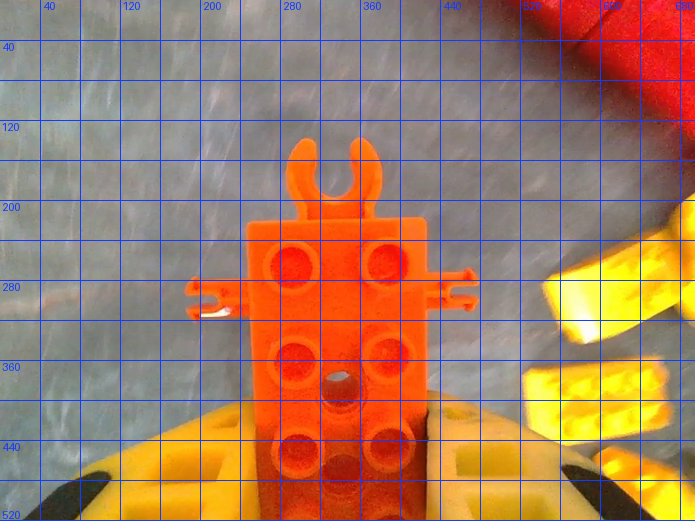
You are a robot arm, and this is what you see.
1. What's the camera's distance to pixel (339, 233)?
About 7.5 cm
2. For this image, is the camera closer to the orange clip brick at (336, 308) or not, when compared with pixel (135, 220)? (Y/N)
Y
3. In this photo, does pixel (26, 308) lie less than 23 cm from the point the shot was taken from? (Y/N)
Y
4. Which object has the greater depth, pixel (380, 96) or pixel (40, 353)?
Pixel (380, 96)
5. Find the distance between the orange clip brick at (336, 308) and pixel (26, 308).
About 14.2 cm
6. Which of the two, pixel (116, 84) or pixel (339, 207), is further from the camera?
Pixel (116, 84)
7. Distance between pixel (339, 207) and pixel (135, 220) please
About 11.8 cm
